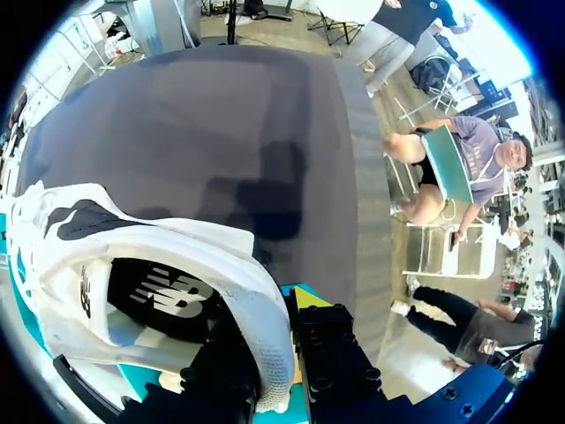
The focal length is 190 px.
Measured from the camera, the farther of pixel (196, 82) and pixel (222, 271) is pixel (196, 82).
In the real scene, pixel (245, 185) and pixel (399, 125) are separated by 189.8 cm, point to point.
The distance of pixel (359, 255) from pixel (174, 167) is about 43.4 cm.
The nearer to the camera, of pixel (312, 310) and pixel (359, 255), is pixel (312, 310).
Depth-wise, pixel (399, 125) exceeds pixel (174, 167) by 114.3 cm.
